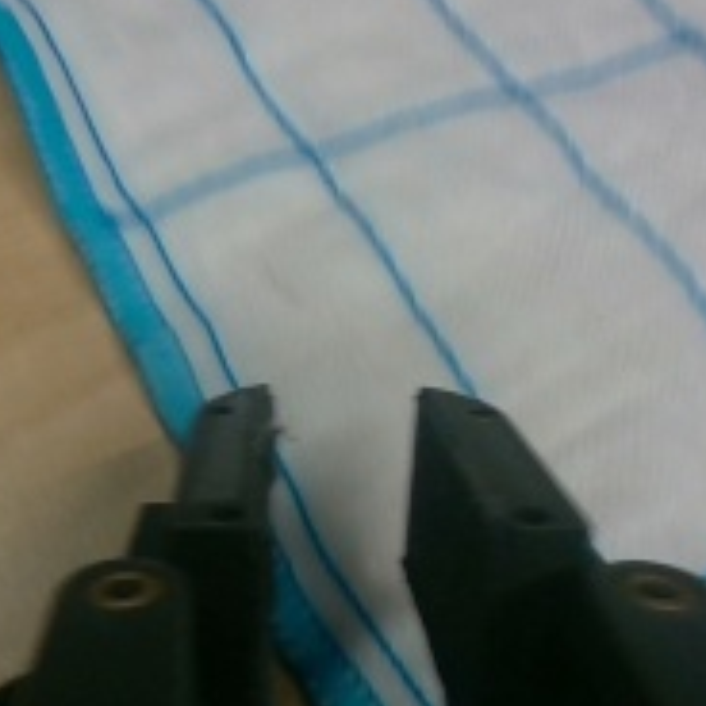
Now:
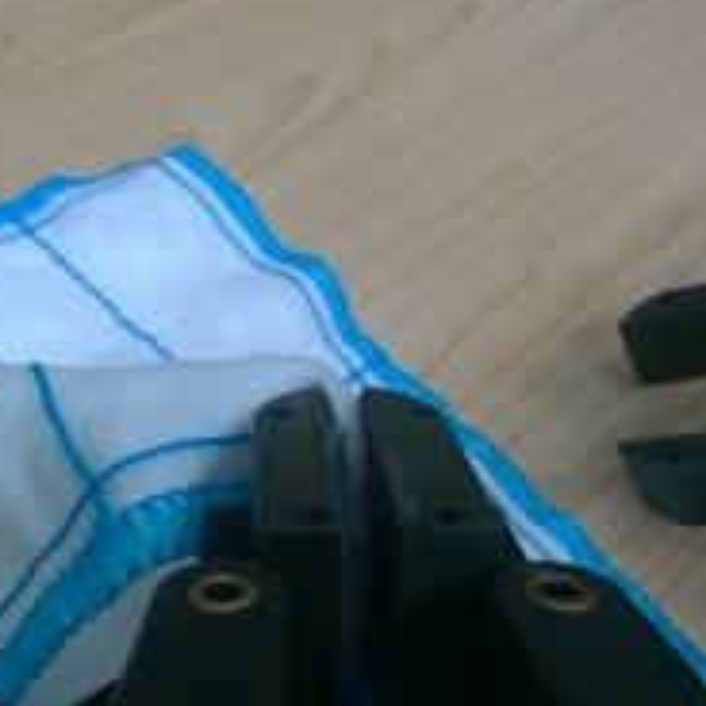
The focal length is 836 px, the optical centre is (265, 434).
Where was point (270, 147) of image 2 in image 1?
out of view
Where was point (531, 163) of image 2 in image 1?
out of view
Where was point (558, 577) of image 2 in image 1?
on the gripper
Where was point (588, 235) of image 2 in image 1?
out of view
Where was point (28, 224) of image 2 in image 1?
out of view
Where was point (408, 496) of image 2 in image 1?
on the gripper
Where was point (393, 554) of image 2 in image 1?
on the gripper
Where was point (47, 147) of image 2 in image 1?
out of view
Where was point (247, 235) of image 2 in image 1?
out of view
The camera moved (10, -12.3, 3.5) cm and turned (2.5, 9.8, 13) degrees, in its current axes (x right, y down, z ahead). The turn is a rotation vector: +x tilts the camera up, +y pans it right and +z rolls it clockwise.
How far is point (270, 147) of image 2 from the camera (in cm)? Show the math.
Same point in image 1: out of view, so can't triangulate
Depth ~ 24.3 cm
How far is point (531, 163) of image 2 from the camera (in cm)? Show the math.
Same point in image 1: out of view, so can't triangulate
Depth ~ 25.9 cm
